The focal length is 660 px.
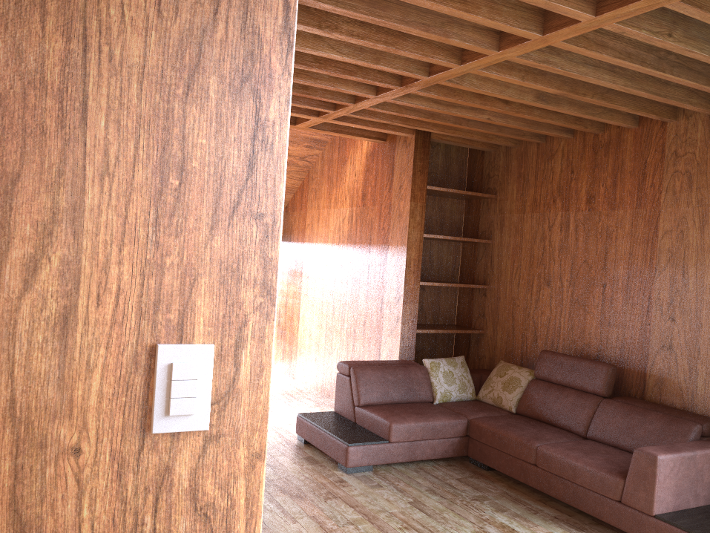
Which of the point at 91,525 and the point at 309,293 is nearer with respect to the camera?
the point at 91,525

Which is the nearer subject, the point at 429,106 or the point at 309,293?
the point at 429,106

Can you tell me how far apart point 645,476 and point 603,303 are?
4.93 ft

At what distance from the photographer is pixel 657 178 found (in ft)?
13.5

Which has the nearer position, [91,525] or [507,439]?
[91,525]

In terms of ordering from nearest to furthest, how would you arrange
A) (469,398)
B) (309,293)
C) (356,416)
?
(356,416) → (469,398) → (309,293)

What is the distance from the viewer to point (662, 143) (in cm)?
411

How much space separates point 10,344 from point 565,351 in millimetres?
4367

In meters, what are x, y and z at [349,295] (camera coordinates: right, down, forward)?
(-0.05, 0.26, 5.89)

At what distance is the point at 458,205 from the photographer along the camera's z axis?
5.82 meters

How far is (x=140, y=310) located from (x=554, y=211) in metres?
4.38

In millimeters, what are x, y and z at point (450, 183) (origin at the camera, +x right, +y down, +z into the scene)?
(841, -726, 5773)

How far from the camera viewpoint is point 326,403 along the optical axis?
586 cm

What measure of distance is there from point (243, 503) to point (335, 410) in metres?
3.83

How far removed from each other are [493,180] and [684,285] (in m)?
1.98

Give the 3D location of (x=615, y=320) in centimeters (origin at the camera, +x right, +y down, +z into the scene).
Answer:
(173, 36, 435)

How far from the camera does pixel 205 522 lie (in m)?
0.97

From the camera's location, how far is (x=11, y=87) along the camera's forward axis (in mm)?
829

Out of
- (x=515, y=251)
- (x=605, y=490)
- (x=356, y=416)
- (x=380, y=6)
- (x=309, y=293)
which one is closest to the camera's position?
(x=380, y=6)

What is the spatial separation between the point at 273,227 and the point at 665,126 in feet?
12.5

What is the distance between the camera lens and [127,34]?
89cm

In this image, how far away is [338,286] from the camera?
20.0 ft

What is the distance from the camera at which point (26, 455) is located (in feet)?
2.81
